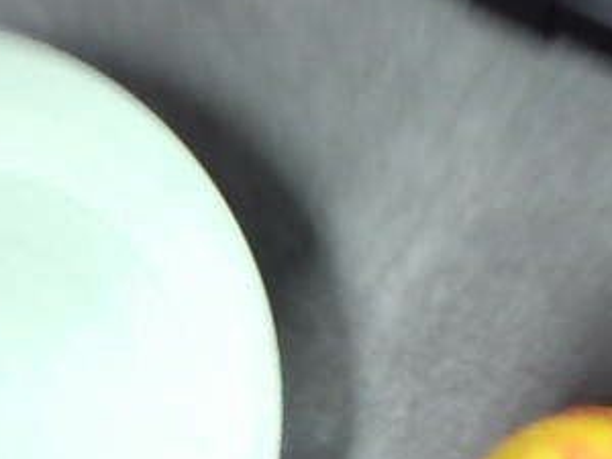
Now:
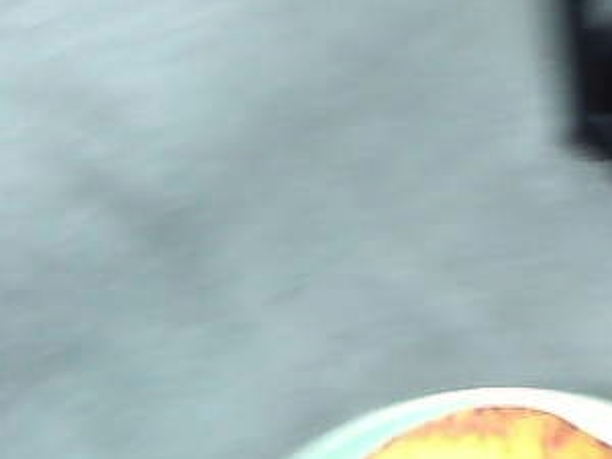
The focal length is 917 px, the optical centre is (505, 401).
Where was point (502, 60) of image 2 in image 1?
out of view
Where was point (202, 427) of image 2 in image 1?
out of view
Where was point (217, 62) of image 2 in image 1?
out of view
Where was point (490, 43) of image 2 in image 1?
out of view
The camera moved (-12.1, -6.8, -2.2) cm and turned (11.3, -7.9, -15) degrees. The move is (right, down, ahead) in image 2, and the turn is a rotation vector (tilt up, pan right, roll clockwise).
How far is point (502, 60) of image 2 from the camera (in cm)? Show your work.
Match in image 1: out of view, so can't triangulate
Estimated depth: about 35.8 cm
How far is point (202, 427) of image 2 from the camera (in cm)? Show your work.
Match in image 1: out of view, so can't triangulate
Estimated depth: about 31.7 cm
